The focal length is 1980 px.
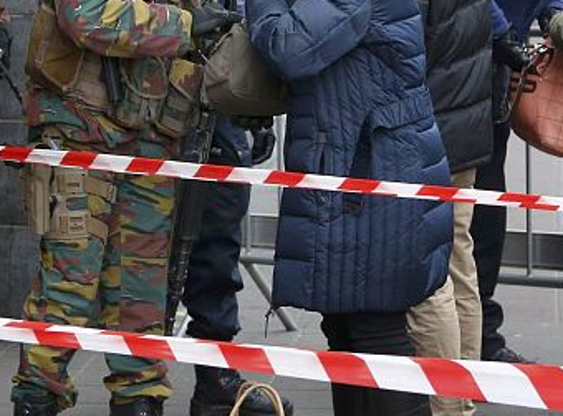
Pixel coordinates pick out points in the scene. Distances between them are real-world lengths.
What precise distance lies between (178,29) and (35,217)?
634 millimetres

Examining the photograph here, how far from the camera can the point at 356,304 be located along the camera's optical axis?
4851mm

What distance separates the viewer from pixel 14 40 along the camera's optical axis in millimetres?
6944

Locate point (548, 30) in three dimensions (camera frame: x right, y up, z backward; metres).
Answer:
(0.81, 0.54, -6.00)

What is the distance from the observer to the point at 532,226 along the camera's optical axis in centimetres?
775

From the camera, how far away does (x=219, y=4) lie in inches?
217

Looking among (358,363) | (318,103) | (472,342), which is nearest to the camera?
(358,363)

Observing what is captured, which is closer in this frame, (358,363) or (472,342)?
(358,363)

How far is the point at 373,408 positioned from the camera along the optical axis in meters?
5.10

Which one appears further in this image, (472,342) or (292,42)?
(472,342)

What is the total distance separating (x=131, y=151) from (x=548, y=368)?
163 centimetres

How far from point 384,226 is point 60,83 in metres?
0.97

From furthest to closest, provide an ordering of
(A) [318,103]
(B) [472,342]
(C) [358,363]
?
1. (B) [472,342]
2. (A) [318,103]
3. (C) [358,363]

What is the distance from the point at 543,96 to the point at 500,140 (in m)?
0.54

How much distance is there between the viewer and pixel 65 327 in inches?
182

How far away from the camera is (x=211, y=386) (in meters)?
6.16

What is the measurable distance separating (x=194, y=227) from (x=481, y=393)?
173 cm

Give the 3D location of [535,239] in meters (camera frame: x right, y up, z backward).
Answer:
(0.92, -0.11, -7.20)

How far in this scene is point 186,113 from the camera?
5.25 m

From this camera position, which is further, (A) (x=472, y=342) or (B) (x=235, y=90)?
(A) (x=472, y=342)

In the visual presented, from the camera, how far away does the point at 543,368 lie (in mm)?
3956

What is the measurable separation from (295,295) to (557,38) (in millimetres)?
1525

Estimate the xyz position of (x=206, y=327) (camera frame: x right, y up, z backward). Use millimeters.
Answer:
(-237, -374, -6272)
